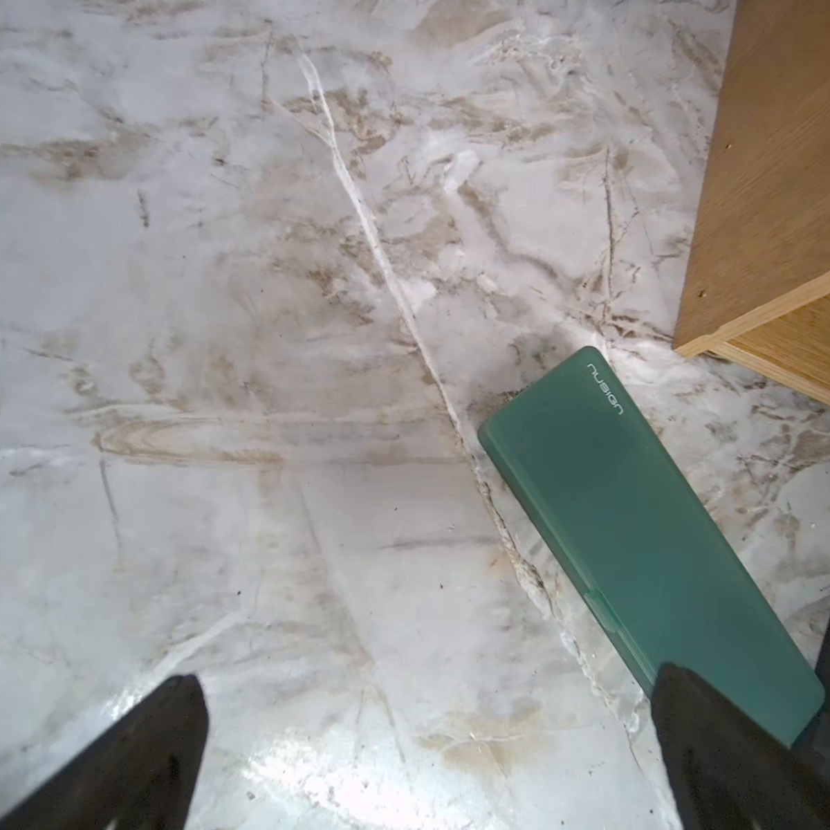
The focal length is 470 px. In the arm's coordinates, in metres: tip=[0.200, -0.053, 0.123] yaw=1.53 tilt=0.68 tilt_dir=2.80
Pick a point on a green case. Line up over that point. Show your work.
Green case: at (666, 586)
Where the gripper would land: (368, 601)
Error right in the image ≈ 0.135 m
Error up in the image ≈ 0.006 m
Image right, in the arm's axes = (cos(yaw), sin(yaw)) = (cos(1.53), sin(1.53)) = (0.041, 0.999)
Image up, in the arm's axes = (-sin(yaw), cos(yaw)) = (-0.999, 0.041)
Move = error right · image right + error up · image up = 0.135 · (0.041, 0.999) + 0.006 · (-0.999, 0.041) = (0.000, 0.135) m
Goal = tip + move = (0.200, -0.053) + (0.000, 0.135) = (0.200, 0.082) m
Distance to move = √(0.000² + 0.135²) = 0.135 m
Already lined up (within 0.02 m)? 0.135 ≥ 0.02, so no
